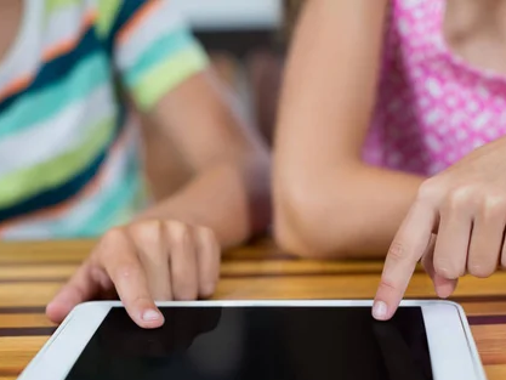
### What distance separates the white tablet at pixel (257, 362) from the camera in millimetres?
approx. 482 millimetres

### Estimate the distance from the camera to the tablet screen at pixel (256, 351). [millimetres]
approx. 494 millimetres

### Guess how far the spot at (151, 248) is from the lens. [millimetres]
approx. 590 millimetres

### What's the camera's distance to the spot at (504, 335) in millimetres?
approx. 535 millimetres

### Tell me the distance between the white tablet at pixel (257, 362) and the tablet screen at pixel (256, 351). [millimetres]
approx. 13 millimetres

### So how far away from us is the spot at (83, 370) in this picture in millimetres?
approx. 478 millimetres

